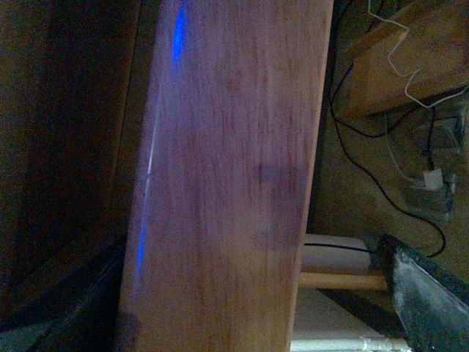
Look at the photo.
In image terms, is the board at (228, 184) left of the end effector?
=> Yes
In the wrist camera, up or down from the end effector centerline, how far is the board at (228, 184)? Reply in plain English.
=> 30 mm up relative to the gripper axis.
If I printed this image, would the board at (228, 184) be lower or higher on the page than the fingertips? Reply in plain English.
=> In the image, the board at (228, 184) appears higher than the fingertips.
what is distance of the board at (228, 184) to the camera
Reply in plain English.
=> Close to 77 mm.
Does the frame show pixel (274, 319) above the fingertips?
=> No.
